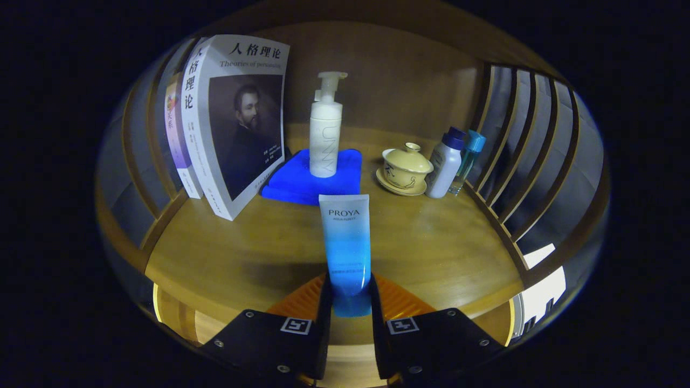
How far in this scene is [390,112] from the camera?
0.276 metres

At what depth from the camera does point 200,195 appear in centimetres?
19.9

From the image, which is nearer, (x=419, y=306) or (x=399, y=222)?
(x=419, y=306)

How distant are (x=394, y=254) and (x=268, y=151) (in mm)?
232

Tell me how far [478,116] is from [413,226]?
297 mm

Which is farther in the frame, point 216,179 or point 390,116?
point 390,116

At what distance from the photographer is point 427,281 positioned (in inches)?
6.00

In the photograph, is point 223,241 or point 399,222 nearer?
point 223,241

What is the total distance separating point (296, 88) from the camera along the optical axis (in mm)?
234

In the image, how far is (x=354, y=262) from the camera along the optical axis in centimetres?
11.4

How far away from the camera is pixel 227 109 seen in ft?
0.390

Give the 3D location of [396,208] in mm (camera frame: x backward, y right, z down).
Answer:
(-239, 65, 12)

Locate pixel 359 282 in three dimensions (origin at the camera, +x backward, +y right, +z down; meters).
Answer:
(-0.114, 0.007, 0.066)

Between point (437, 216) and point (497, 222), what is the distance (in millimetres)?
122

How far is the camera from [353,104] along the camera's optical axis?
264 mm

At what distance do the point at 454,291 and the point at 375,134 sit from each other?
0.310 meters

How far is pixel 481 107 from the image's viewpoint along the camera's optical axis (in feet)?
0.753

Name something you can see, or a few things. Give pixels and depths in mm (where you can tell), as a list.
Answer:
- thinner book (175, 129)
- white pump bottle (325, 129): 201 mm
- wooden counter (232, 258): 145 mm
- saucer (403, 191): 250 mm
- folded blue cloth (294, 183): 224 mm
- big grey book (232, 118): 132 mm
